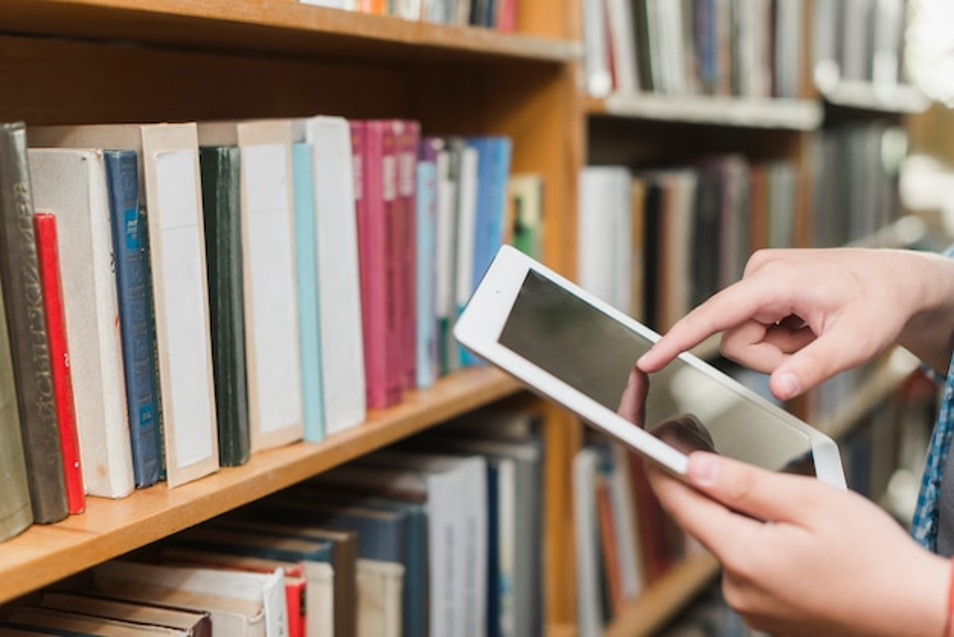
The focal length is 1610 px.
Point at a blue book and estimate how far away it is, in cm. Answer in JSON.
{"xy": [134, 313], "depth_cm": 92.0}
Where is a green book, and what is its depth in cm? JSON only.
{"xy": [226, 299], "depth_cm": 98.1}
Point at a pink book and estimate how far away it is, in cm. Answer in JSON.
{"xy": [378, 258], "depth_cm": 112.0}
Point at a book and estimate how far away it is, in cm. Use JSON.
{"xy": [168, 281], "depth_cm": 93.5}
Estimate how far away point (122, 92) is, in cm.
113.5
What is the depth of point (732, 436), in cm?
99.3
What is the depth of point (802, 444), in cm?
98.3
